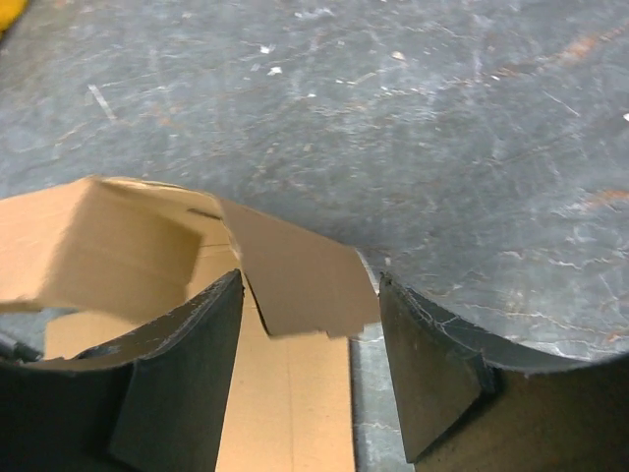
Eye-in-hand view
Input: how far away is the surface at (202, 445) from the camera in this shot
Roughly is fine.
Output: 9 centimetres
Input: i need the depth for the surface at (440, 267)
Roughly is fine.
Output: 28 centimetres
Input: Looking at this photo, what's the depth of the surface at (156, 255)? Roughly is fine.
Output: 18 centimetres
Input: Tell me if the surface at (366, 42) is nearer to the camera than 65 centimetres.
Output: yep
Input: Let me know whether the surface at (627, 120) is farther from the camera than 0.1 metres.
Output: yep
